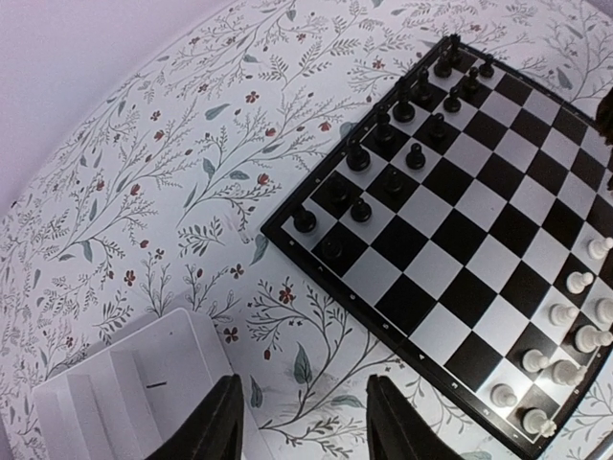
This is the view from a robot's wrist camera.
<question>Which direction and how far sideways to align the fingertips with the white pawn at (x=578, y=280), in cm?</question>
<answer>Right 19.6 centimeters.</answer>
<question>Find: distance between gripper tips and the board at (x=456, y=268). Answer in cm.</question>
<answer>16.1 centimeters.</answer>
<question>How far must you still advance to be level with the white pawn at (x=578, y=280), in cm?</question>
<answer>8.0 centimeters.</answer>
